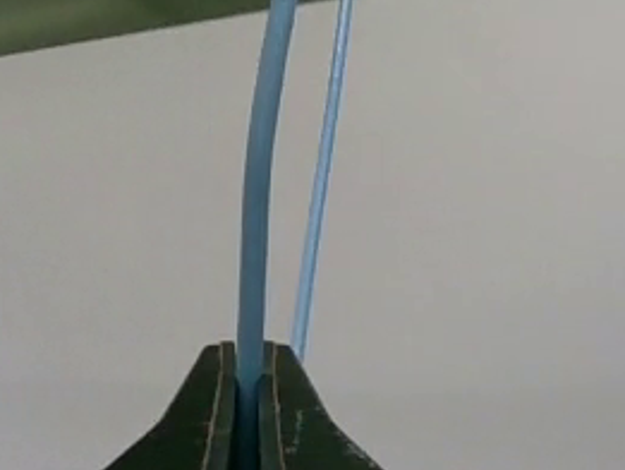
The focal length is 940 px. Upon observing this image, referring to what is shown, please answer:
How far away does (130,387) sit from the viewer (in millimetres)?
826

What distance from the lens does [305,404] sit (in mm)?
117

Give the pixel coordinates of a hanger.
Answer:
(281, 32)

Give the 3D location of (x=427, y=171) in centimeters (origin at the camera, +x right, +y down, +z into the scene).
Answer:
(8.6, -4.8, 71.9)

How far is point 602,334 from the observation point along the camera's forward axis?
64.7cm

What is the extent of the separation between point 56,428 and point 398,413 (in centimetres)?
34.6

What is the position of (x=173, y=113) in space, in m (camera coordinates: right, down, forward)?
(-0.125, -0.108, 0.836)

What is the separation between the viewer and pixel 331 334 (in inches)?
29.10

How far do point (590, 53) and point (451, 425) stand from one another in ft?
0.929

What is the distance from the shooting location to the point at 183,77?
0.833 m

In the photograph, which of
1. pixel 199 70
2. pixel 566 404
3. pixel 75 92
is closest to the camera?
pixel 566 404

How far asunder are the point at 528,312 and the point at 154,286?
332 mm

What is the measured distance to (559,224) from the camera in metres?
0.669

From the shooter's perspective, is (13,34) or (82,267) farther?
(13,34)

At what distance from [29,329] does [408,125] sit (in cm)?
42.2

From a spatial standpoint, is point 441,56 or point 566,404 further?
point 441,56

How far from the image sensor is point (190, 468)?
0.307 ft

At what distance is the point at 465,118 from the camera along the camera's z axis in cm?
71.0
